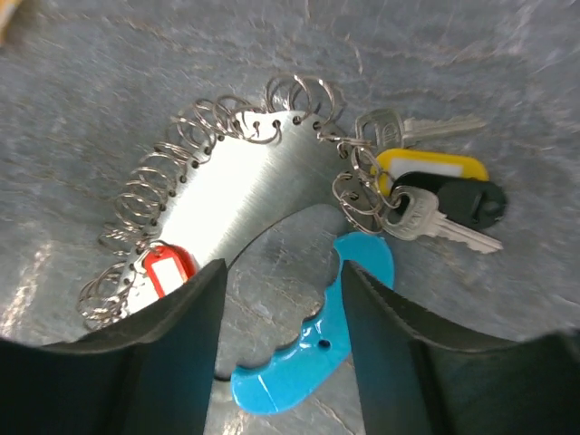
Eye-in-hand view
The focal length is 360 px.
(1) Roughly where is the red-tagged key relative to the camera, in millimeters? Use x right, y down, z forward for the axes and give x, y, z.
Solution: (-61, 24, 180)
